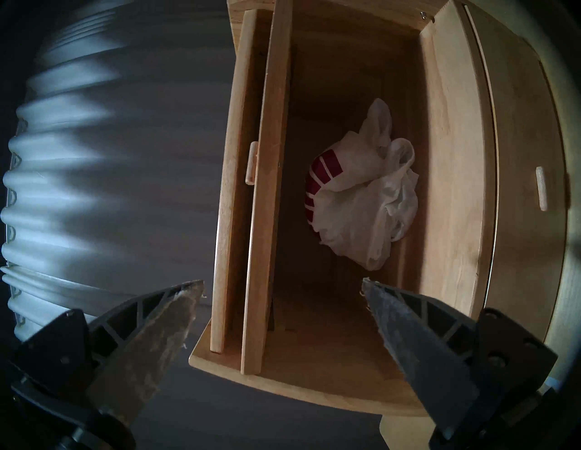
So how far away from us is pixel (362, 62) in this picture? About 27.5 cm
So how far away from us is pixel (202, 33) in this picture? About 94.8 cm
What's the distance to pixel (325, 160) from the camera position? About 29.3 cm
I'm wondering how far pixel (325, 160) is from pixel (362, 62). About 14.8 cm
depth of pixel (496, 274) About 14.2 cm
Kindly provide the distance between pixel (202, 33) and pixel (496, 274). About 140.9 cm
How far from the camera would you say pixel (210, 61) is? About 95.8 cm
